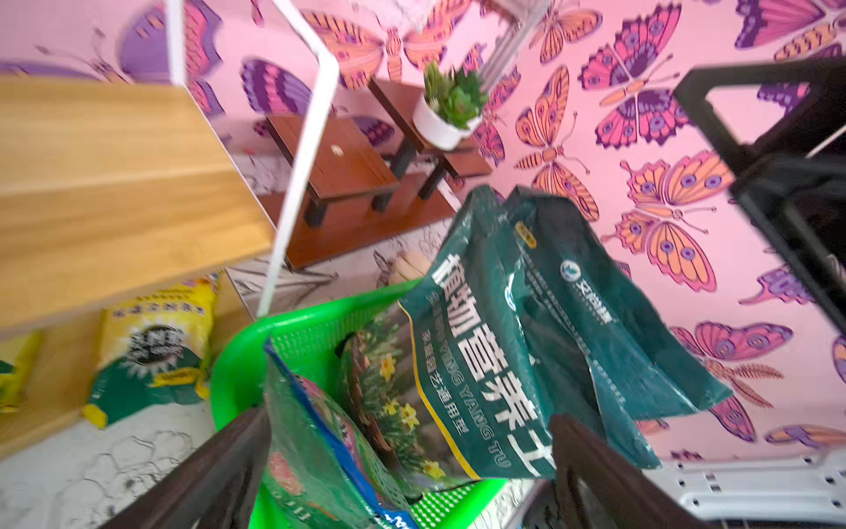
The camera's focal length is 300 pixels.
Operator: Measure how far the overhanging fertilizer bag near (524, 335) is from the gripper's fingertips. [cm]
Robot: 17.8 cm
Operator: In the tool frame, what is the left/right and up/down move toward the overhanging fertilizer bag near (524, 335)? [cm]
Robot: 9.5 cm to the right, 7.5 cm down
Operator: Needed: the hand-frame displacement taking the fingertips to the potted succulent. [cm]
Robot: 5.0 cm to the right, 7.5 cm up, 36.5 cm forward
